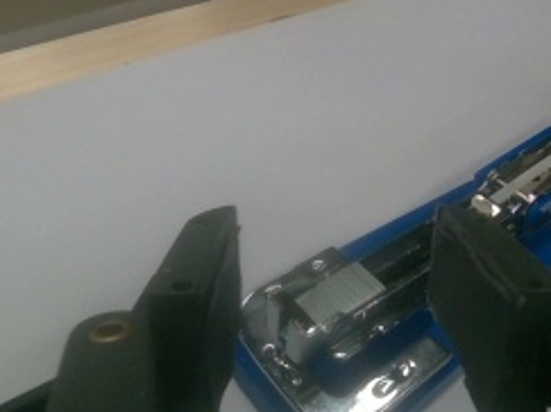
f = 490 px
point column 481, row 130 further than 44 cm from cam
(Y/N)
N
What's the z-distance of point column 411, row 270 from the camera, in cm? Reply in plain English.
The camera is 14.4 cm from point column 411, row 270.
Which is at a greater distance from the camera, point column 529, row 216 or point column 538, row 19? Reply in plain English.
Point column 538, row 19, it's more distant.
